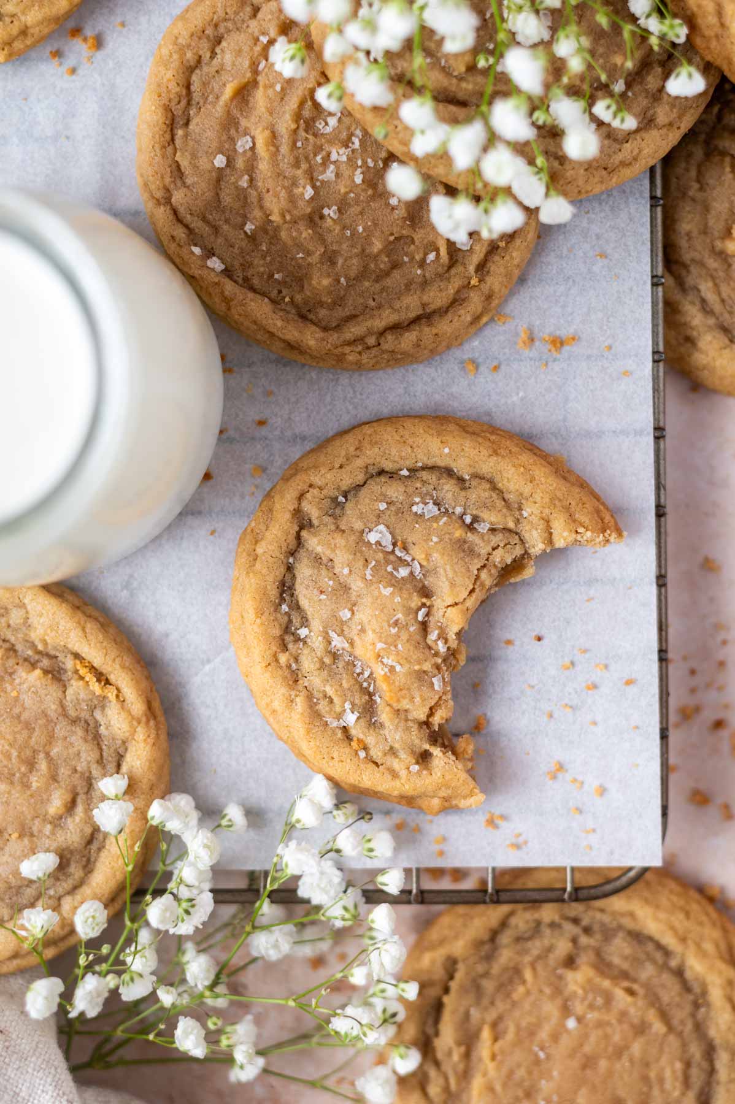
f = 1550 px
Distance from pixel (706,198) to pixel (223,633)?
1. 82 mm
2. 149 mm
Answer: 2
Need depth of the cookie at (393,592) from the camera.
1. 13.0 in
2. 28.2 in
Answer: 1
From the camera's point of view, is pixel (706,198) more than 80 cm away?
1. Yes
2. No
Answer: 2
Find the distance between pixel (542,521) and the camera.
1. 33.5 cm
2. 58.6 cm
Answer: 1
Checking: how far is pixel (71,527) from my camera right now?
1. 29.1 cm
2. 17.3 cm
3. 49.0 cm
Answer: 1
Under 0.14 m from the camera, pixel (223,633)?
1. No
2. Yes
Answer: 1
